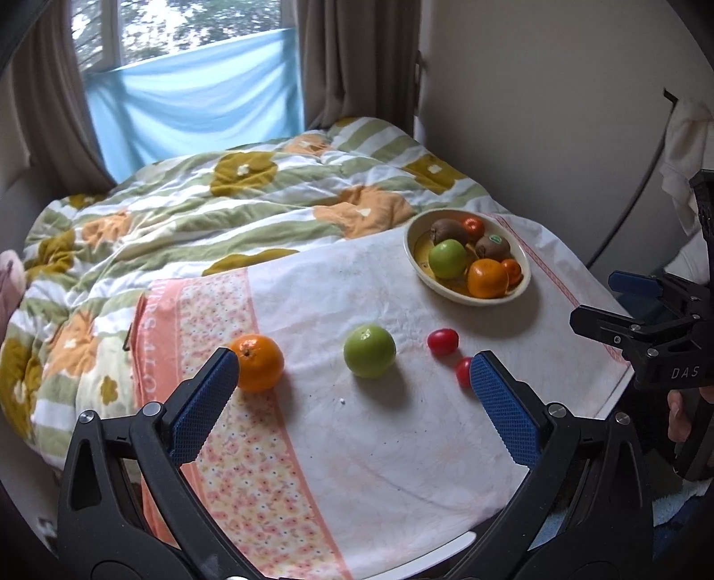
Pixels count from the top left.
**Question:** If something struck the cream bowl @ (525, 263) on its left as seen in the photo, would the cream bowl @ (525, 263) move toward the middle or the edge of the frame?
**Answer:** The edge.

**Question:** If the camera had to face away from the cream bowl @ (525, 263), which way would it rotate, left or right?
**Answer:** Left.

